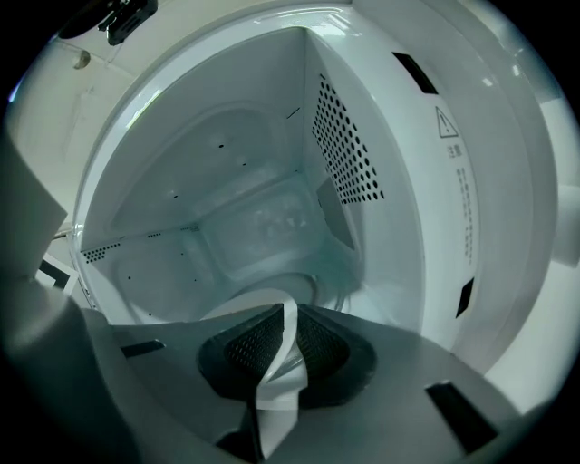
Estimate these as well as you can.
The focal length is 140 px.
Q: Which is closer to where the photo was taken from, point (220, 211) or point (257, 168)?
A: Point (257, 168)
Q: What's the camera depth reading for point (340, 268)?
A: Around 18.6 centimetres
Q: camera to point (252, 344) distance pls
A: Around 6.6 centimetres
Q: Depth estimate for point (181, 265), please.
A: Around 24.1 centimetres
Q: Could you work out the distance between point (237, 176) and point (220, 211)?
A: Around 12.3 centimetres
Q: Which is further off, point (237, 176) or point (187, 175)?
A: Point (237, 176)
